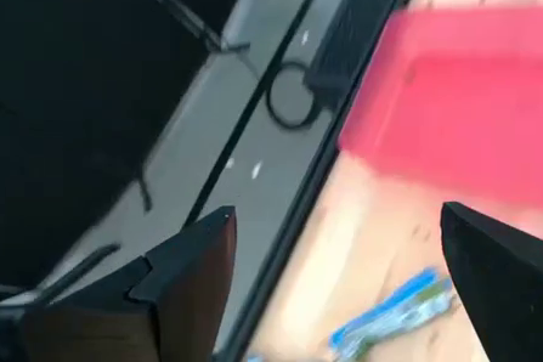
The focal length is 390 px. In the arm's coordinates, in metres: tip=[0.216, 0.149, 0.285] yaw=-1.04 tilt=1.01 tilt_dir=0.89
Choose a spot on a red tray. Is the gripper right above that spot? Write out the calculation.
Red tray: pixel (510, 111)
Where the gripper would land: (485, 335)
Gap right in the picture: about 0.073 m
Gap up in the picture: about 0.205 m
Picture right, in the arm's axes = (cos(yaw), sin(yaw)) = (cos(-1.04), sin(-1.04)) = (0.506, -0.862)
Picture up, in the arm's axes = (-sin(yaw), cos(yaw)) = (0.862, 0.506)
Move = gap right * picture right + gap up * picture up = 0.073 * (0.506, -0.862) + 0.205 * (0.862, 0.506) = (0.214, 0.041) m
Target = tip + move = (0.216, 0.149) + (0.214, 0.041) = (0.430, 0.190) m
Length of the move = sqrt(0.214^2 + 0.041^2) = 0.218 m
Lined up (within 0.02 m)? 0.218 >= 0.02, so no
